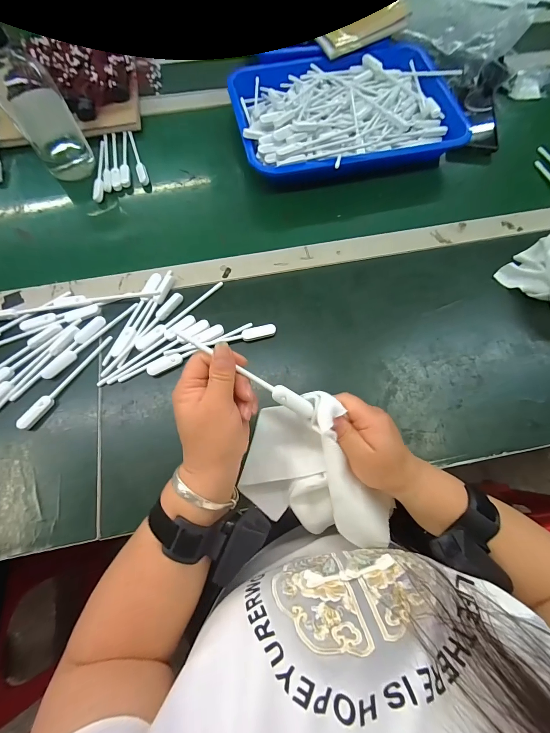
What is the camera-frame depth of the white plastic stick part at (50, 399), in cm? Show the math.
Edges: (111, 337), (19, 429)
True size across the view ≈ 15.9 cm
Size in pixels = √((111 - 19)² + (429 - 337)²) = 130 px
Focal length ≈ 300 px
Depth = focal length × true size / size in pixels = 300 × 15.9 / 130 = 36.7 cm
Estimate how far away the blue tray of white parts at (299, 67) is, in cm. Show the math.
Edges: (239, 133), (454, 96)
True size across the view ≈ 37.0 cm
Size in pixels = √((454 - 239)² + (133 - 96)²) = 218 px
Depth = focal length × true size / size in pixels = 300 × 37.0 / 218 = 50.9 cm
